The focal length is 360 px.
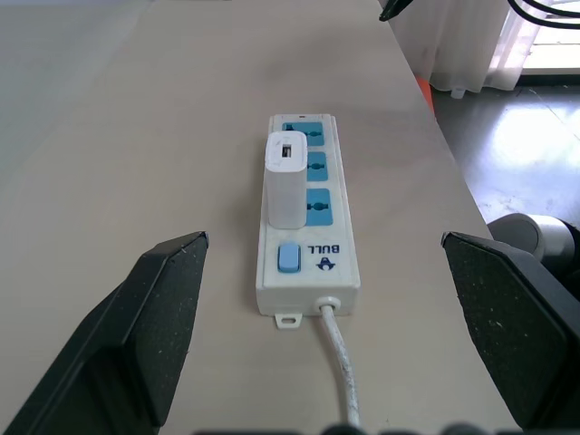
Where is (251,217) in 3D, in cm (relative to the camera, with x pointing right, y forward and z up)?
(-2.9, 27.2, 0.1)

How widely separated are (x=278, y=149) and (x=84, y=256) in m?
0.158

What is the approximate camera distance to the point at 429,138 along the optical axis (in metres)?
0.340

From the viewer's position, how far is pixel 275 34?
0.515 m

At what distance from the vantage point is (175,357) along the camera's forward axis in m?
0.077

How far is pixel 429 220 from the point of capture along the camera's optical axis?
0.269 metres

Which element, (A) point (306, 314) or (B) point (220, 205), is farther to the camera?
(B) point (220, 205)

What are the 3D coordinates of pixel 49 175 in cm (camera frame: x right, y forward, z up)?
(-20.8, 30.6, 3.8)

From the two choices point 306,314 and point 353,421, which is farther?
point 306,314

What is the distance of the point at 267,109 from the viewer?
0.376 metres

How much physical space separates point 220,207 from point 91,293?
10.7cm

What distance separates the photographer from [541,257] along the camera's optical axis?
1.247ft

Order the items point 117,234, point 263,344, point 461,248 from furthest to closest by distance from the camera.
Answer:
point 117,234 > point 263,344 > point 461,248

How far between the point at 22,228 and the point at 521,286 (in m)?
0.313

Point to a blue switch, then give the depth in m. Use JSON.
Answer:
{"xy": [287, 258], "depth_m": 0.200}

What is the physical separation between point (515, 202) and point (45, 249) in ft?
5.030

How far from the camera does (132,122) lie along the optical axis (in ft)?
1.187

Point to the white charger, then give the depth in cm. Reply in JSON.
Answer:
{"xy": [285, 178], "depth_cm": 19.0}

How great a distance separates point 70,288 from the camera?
0.229 metres
